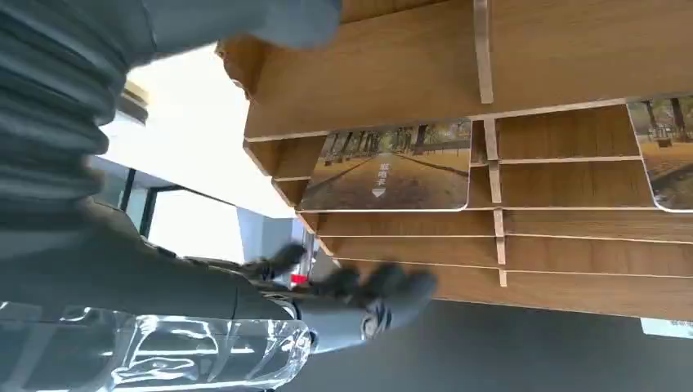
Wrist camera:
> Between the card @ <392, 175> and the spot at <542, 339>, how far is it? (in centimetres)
20.0 cm.
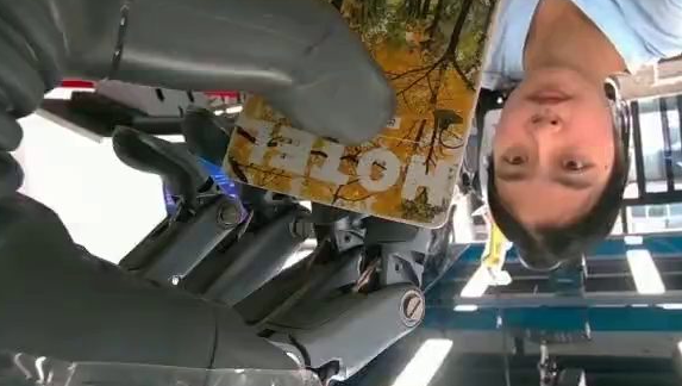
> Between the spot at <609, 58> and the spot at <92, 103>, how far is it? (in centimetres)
110.3 cm.
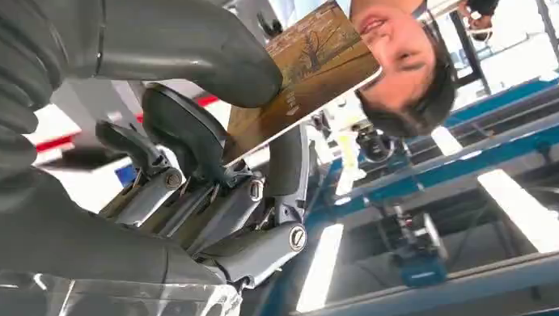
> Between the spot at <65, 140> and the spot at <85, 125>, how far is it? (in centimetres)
11.3 cm.
